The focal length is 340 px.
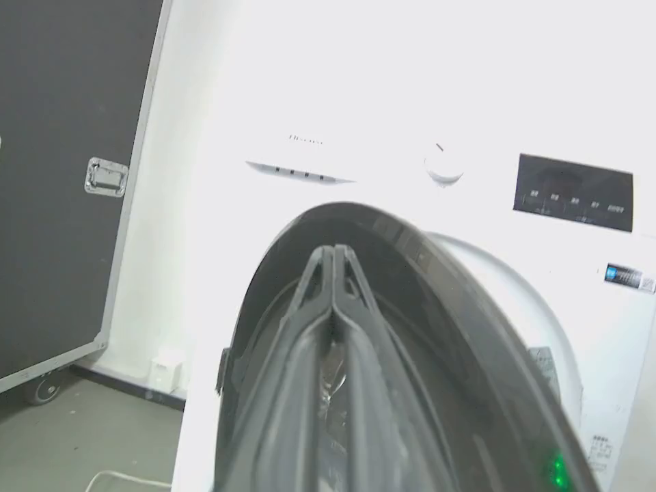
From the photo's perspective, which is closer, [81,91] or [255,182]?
[255,182]

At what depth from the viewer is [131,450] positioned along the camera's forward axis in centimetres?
89.0

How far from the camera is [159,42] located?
1.05m

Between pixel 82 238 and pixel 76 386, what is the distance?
21.53 inches

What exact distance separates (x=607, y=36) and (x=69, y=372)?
180.1 cm

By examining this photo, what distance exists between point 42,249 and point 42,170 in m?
0.20

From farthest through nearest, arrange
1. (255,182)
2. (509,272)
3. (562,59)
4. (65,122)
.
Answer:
(65,122), (562,59), (255,182), (509,272)

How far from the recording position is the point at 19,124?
0.73 meters

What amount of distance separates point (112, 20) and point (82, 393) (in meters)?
1.14

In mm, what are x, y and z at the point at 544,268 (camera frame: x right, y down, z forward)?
(273, 29, 407)

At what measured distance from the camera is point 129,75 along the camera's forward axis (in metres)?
0.97

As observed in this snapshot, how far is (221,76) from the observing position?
1047 millimetres

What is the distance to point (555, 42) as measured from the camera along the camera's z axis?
0.61 meters

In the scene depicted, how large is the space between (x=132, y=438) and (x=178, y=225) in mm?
625

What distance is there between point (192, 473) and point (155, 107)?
104.9cm

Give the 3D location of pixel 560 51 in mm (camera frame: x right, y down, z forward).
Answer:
(454, -380, 607)

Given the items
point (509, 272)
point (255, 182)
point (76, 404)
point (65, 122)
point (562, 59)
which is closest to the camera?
point (509, 272)

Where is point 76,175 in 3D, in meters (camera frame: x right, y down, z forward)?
(-0.678, -0.190, 0.899)

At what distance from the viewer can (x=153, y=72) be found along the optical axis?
1.06 meters

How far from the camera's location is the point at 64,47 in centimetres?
77.6

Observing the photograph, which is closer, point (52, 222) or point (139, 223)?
point (52, 222)

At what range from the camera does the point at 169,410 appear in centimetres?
108.8

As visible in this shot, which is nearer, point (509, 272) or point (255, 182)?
point (509, 272)
